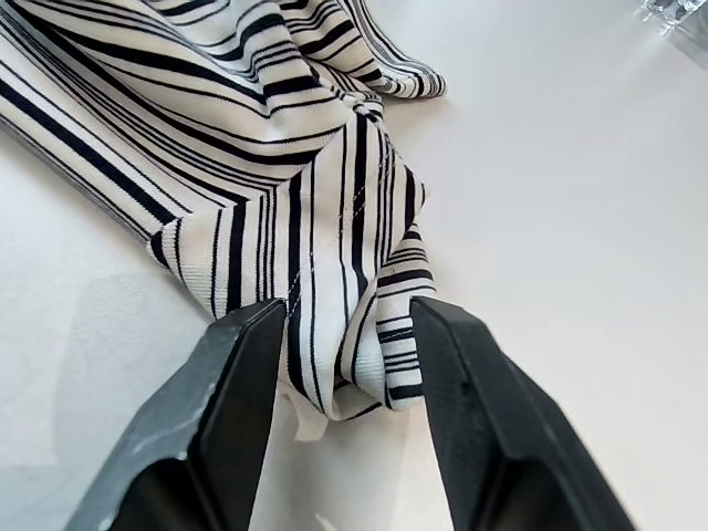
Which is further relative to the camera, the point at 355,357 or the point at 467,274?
the point at 467,274

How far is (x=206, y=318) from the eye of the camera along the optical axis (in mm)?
105

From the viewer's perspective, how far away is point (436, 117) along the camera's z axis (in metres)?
0.196

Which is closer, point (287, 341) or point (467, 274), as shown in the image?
point (287, 341)

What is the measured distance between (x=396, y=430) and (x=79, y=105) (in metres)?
0.151

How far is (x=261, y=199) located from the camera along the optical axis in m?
0.120

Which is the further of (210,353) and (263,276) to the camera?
(263,276)

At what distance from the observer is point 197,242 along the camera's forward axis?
0.358ft

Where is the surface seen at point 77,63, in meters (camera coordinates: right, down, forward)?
(-0.095, -0.076, 0.114)

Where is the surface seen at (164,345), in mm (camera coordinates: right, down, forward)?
(-55, 18, 98)

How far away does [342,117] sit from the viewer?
0.416ft

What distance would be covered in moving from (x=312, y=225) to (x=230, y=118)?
1.98 inches

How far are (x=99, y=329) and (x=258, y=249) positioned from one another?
0.050m

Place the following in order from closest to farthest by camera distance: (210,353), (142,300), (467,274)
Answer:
(210,353)
(142,300)
(467,274)

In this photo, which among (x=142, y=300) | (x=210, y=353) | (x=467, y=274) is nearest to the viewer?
(x=210, y=353)

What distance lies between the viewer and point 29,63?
10.7 centimetres

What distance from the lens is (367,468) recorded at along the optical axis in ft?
0.341

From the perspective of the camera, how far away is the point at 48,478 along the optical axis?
77mm

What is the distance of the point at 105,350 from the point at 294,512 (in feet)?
0.230

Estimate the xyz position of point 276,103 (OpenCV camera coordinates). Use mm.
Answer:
(-29, -69, 128)

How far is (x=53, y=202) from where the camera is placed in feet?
0.340

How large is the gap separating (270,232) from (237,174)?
27 millimetres

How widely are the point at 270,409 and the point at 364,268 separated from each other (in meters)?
0.056
